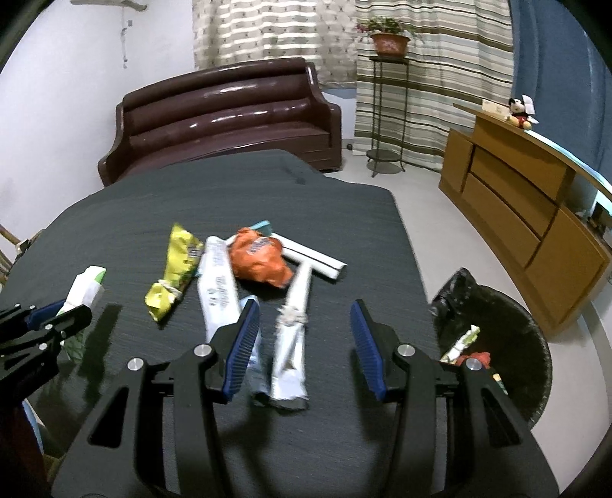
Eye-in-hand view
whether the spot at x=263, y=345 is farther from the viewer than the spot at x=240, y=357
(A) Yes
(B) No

(A)

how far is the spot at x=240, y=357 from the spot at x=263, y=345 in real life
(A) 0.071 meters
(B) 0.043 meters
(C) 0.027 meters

(A)

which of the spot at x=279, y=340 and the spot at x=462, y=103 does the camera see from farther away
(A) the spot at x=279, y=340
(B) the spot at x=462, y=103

(B)

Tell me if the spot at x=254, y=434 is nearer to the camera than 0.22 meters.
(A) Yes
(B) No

(A)

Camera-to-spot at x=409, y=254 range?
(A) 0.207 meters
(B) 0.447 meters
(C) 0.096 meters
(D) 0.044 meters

(A)

